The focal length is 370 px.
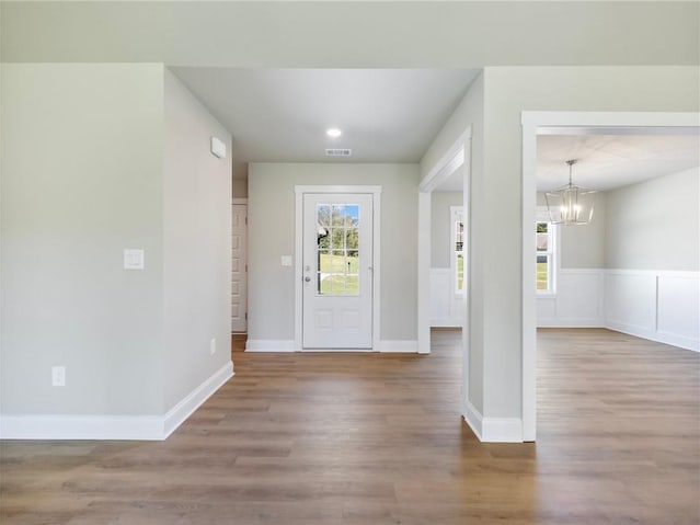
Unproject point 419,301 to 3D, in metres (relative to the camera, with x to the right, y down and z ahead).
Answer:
(0.89, 0.51, 4.77)

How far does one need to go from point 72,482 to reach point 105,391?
1.89 feet

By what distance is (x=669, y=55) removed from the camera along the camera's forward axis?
2325 mm

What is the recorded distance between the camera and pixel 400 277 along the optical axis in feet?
15.9

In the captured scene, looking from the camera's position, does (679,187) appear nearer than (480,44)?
No

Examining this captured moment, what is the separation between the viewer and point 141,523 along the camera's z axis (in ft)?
5.34

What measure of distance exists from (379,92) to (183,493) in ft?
9.22

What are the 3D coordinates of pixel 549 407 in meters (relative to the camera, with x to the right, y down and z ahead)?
(1.61, 1.16, 2.98)

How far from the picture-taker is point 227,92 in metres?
2.81

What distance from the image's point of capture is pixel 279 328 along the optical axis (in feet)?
15.7

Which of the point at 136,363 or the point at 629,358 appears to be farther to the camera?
the point at 629,358

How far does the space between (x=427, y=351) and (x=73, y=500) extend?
12.4 ft

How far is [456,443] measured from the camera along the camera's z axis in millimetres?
2356

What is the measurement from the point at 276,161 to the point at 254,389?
2.80 m

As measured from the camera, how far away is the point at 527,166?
2.38m

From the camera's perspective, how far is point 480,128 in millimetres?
2482

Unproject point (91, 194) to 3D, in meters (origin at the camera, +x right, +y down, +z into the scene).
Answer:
(-1.68, -0.44, 2.40)

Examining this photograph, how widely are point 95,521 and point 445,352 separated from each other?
3954 mm

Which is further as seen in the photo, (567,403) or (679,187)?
(679,187)

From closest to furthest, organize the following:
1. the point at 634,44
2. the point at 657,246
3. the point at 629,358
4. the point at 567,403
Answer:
the point at 634,44, the point at 567,403, the point at 629,358, the point at 657,246

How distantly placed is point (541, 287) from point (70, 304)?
22.9 ft

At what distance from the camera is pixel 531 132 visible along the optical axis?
7.85 feet

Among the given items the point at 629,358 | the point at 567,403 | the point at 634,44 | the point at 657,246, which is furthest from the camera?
the point at 657,246
